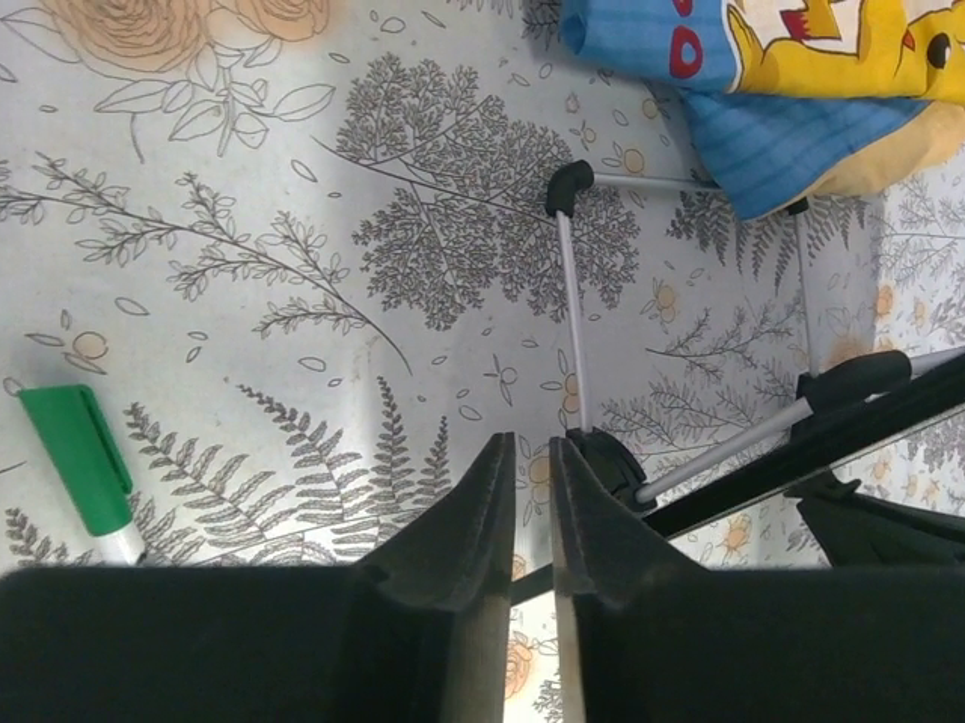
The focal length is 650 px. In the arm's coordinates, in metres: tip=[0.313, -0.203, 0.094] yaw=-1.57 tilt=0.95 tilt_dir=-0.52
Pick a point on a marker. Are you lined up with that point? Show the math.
Marker: at (64, 410)
Spot straight below the gripper: (390, 404)
Error right in the image ≈ -0.090 m
Error up in the image ≈ 0.006 m
Image right, in the arm's axes = (cos(yaw), sin(yaw)) = (cos(-1.57), sin(-1.57)) = (0.001, -1.000)
Image up, in the arm's axes = (-sin(yaw), cos(yaw)) = (1.000, 0.001)
Move = error right · image right + error up · image up = -0.090 · (0.001, -1.000) + 0.006 · (1.000, 0.001) = (0.006, 0.090) m
Goal = tip + move = (0.313, -0.203) + (0.006, 0.090) = (0.319, -0.113) m
Length of the move = √(0.006² + 0.090²) = 0.090 m
Lined up (within 0.02 m)? 0.090 ≥ 0.02, so no
